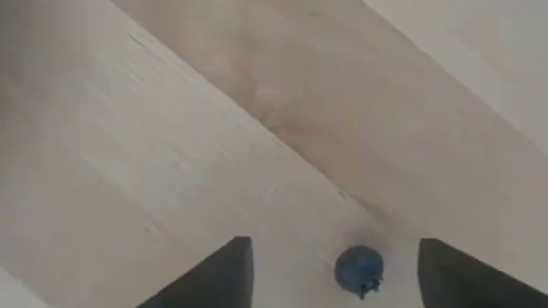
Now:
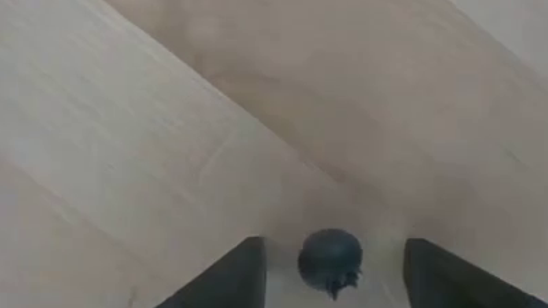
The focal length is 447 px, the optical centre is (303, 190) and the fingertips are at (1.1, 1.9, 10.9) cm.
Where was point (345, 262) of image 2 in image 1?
[370, 271]
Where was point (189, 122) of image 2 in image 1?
[255, 162]
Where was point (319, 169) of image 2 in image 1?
[353, 199]
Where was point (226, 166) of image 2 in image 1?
[282, 196]
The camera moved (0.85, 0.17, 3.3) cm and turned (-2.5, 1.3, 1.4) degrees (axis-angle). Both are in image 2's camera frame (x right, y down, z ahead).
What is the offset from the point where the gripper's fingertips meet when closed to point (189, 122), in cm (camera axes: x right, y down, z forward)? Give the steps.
In image 1: (255, 162)
Lens distortion: small
Without the rotation = (255, 162) rotated by (2.5, -1.3, -1.4) degrees = (244, 144)
Disparity in x = 244 − 189 = 55 px
Pixels from centre = 244 − 303 = -59 px
Depth = (focal length × move right − pixels from centre × move ahead) / disparity = (447 × 0.85 − (-59) × 3.3) / 55 = (379.95 − (-194.7)) / 55 = 574.65 / 55 = 10.4 cm
Right of the camera = (x − centre x) × depth / focal length = (189 − 303) × 10.4 / 447 = -2.7 cm
Down from the camera = (y − centre y) × depth / focal length = (122 − 190) × 10.4 / 447 = -1.6 cm
Offset = (right, down, depth) − fingertips = (-2.7, -1.6, 10.4) − (1.1, 1.9, 10.9) = (-3.8, -3.5, -0.5) cm
Between the fingers? no
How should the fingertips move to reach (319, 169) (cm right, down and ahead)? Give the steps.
In image 1: (353, 199)
Lens distortion: small
Without the rotation = (353, 199) rotated by (2.5, -1.3, -1.4) degrees = (343, 178)
Disparity in x = 343 − 319 = 24 px
Pixels from centre = 343 − 303 = 40 px
Depth = (focal length × move right − pixels from centre × move ahead) / disparity = (447 × 0.85 − 40 × 3.3) / 24 = (379.95 − 132) / 24 = 247.95 / 24 = 10.3 cm
Right of the camera = (x − centre x) × depth / focal length = (319 − 303) × 10.3 / 447 = 0.4 cm
Down from the camera = (y − centre y) × depth / focal length = (169 − 190) × 10.3 / 447 = -0.5 cm
Offset = (right, down, depth) − fingertips = (0.4, -0.5, 10.3) − (1.1, 1.9, 10.9) = (-0.7, -2.4, -0.6) cm
Between the fingers? no
